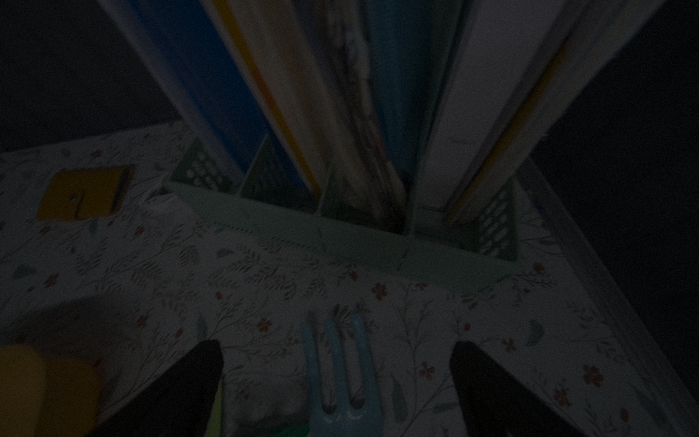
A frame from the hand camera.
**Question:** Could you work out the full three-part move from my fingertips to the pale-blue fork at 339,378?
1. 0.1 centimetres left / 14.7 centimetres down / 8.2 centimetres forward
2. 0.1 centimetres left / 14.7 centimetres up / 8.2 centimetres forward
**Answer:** 1.

